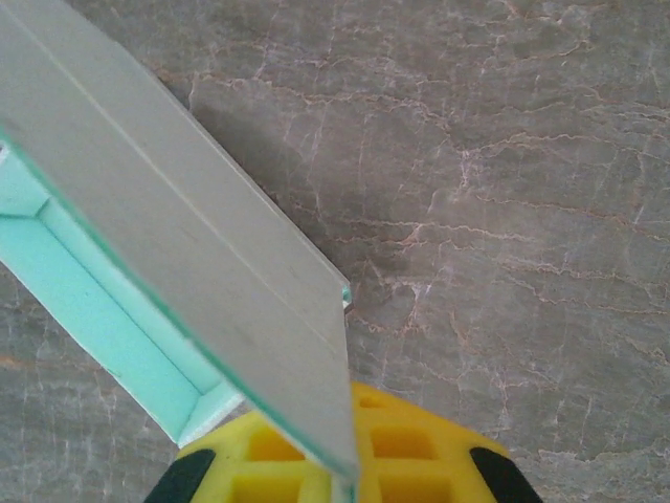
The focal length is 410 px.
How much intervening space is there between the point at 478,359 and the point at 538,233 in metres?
0.074

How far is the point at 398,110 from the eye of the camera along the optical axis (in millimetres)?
209

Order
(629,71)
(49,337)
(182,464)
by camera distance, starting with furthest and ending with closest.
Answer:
(49,337) > (629,71) > (182,464)

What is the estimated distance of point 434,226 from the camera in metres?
0.214

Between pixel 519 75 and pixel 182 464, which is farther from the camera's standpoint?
pixel 519 75

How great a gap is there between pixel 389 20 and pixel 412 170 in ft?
0.250

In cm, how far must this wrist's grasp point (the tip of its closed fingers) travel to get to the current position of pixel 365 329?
12.8

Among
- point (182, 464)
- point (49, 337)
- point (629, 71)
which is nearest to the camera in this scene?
point (182, 464)

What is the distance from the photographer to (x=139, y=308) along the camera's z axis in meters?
0.218

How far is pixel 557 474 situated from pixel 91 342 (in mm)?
253

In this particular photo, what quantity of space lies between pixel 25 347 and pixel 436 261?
0.771 ft

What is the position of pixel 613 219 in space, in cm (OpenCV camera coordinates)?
(14.2, -1.5, 20.9)

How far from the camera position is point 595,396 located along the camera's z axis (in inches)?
8.57

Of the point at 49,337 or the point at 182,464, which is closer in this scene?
the point at 182,464

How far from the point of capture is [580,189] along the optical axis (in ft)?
0.684

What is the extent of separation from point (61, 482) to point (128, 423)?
0.056m

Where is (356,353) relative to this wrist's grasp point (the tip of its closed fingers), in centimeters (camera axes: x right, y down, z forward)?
(0.9, 2.2, 12.8)

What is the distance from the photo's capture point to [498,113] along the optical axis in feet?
0.680

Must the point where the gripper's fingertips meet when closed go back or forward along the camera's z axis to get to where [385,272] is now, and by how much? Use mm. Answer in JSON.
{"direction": "forward", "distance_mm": 124}

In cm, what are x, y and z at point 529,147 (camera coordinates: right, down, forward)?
(9.7, -5.2, 20.8)

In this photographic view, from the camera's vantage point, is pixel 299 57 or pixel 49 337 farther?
pixel 49 337

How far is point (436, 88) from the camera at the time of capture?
20.8cm

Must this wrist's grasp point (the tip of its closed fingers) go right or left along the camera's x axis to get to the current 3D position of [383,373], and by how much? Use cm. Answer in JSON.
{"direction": "right", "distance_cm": 2.4}

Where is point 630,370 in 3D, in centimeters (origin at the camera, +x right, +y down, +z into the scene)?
(15.5, 6.5, 21.6)

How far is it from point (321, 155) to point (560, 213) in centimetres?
12.7

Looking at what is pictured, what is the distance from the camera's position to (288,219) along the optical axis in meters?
0.213

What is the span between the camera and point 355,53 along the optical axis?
208 millimetres
